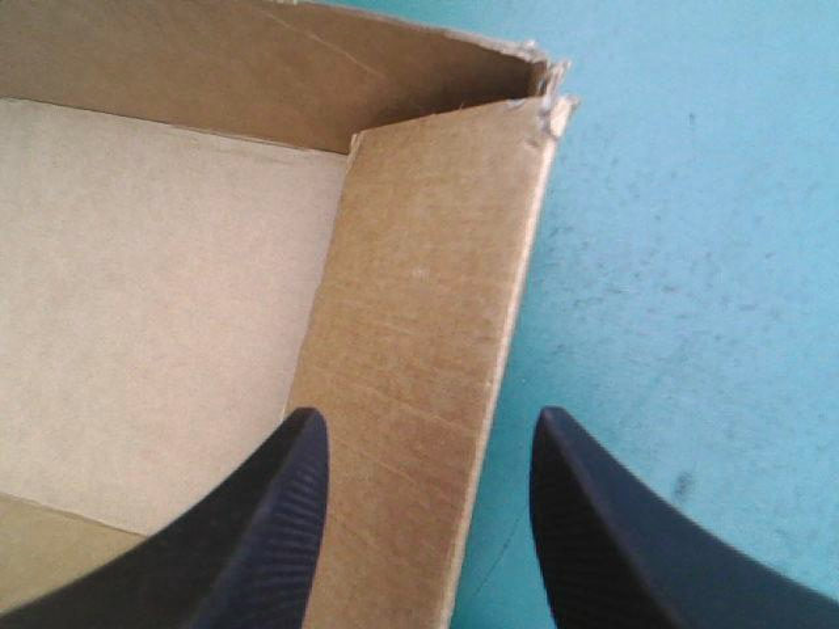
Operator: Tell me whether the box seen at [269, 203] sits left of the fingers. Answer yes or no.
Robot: yes
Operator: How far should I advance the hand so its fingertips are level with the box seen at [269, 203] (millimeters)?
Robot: 174mm
